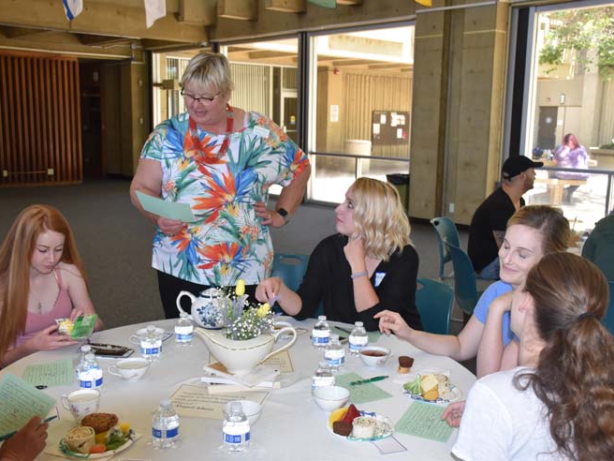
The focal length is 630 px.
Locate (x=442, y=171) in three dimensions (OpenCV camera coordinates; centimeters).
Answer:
(200, -86, 935)

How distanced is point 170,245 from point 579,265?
1839mm

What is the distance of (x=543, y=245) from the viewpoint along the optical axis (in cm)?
226

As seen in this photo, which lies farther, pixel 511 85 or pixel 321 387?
pixel 511 85

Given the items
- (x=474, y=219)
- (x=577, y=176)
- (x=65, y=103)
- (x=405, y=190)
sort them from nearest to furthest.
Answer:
(x=474, y=219)
(x=577, y=176)
(x=405, y=190)
(x=65, y=103)

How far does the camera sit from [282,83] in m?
12.3

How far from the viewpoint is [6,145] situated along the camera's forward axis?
14239 mm

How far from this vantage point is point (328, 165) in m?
11.7

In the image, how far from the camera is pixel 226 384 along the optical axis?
193 cm

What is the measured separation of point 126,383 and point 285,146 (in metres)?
1.52

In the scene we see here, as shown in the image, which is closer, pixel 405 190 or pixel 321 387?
pixel 321 387

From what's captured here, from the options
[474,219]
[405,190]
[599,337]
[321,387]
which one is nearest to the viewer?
[599,337]

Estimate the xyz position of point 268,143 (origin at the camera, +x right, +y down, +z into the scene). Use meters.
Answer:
(-0.19, -0.41, 3.00)

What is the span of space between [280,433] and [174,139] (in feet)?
5.31

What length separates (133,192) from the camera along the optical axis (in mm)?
2867

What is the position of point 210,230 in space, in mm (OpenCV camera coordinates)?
(-434, 2, 2817)

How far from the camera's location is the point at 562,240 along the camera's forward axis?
225 cm

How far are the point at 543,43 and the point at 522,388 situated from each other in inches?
317

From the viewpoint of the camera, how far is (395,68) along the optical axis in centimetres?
1046

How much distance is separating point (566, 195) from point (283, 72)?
5968mm

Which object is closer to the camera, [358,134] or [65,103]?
[358,134]

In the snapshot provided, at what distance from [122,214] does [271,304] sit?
864 centimetres

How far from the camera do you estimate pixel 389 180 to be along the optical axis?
10.1 metres
